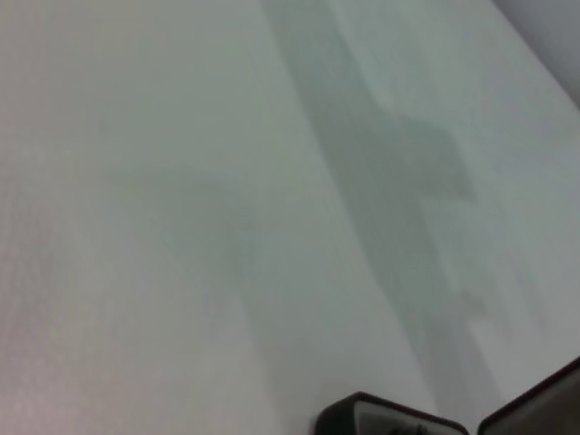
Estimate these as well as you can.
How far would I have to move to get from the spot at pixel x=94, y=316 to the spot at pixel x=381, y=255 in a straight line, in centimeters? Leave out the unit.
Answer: 14.6
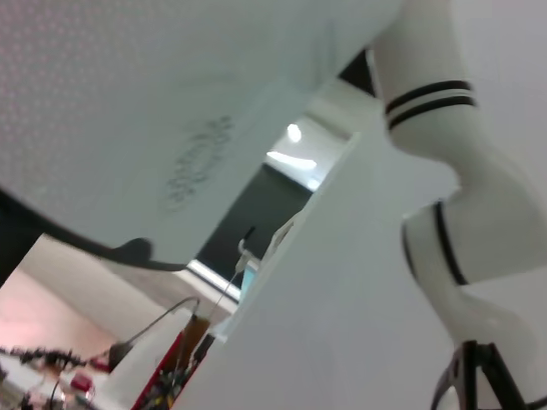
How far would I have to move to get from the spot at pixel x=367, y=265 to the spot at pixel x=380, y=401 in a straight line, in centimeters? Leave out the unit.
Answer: 16.7
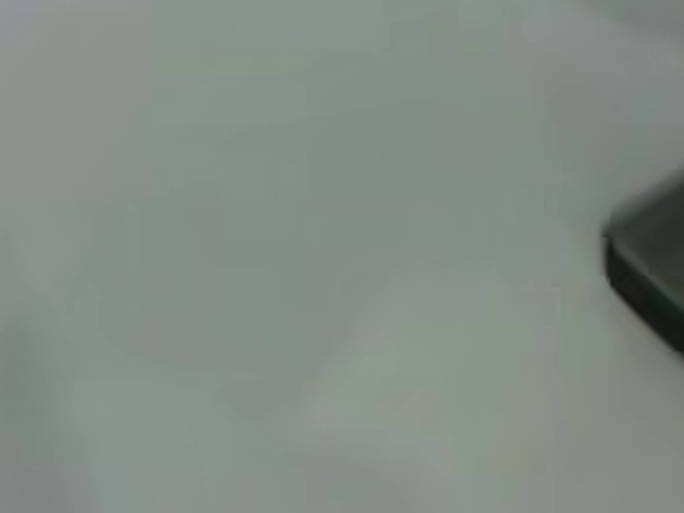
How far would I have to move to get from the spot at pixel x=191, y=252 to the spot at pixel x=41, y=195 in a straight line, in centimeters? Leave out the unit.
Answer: 4.9
